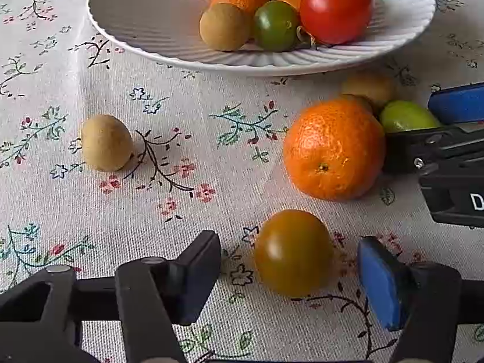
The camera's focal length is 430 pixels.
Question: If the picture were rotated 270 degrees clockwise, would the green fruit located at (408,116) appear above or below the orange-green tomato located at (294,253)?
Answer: above

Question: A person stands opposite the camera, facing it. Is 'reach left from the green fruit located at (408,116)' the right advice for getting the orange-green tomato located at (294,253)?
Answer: no

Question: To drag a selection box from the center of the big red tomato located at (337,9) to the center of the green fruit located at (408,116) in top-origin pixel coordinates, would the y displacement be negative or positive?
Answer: positive

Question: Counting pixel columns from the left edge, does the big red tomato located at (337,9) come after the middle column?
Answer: yes

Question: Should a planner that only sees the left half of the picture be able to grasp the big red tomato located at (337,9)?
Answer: no

